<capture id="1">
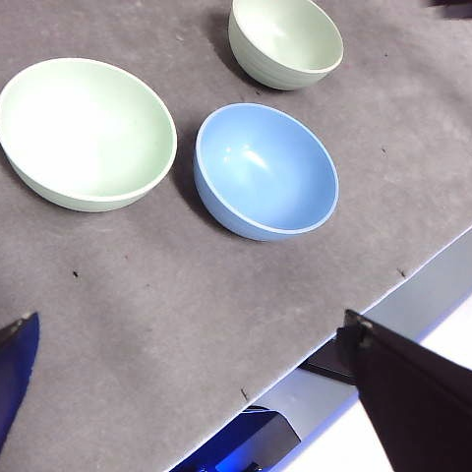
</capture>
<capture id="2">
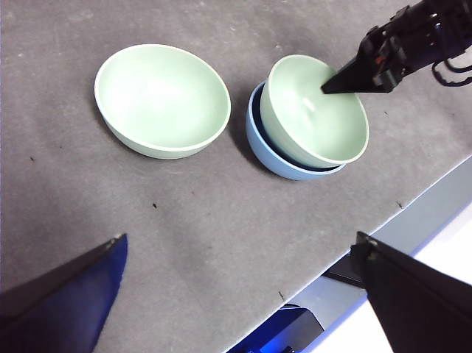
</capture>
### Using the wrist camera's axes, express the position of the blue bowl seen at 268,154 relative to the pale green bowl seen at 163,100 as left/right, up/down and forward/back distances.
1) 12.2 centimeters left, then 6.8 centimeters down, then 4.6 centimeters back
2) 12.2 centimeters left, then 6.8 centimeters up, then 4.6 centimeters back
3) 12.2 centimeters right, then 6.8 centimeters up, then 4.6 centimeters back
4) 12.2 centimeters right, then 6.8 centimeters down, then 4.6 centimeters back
4)

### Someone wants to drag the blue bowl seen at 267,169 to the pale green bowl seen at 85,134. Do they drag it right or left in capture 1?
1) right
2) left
2)

